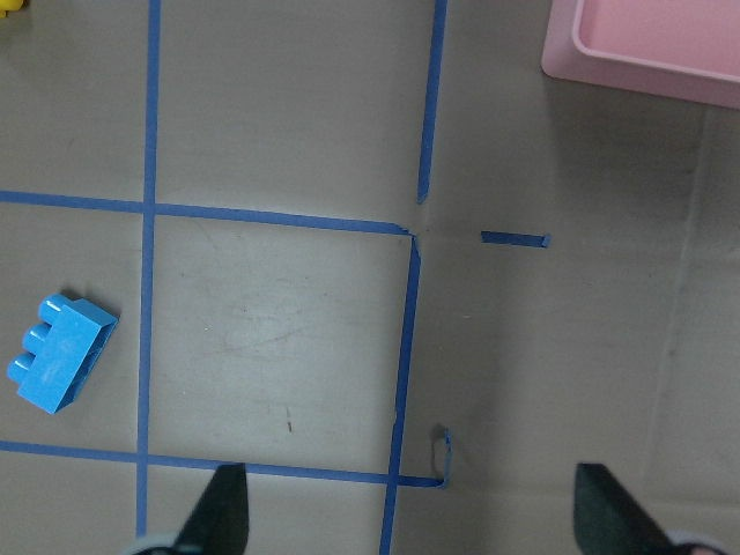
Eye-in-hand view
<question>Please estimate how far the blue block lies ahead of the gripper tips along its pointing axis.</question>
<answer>30.6 cm along the approach axis.</answer>
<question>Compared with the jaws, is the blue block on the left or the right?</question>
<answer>I'm going with left.</answer>
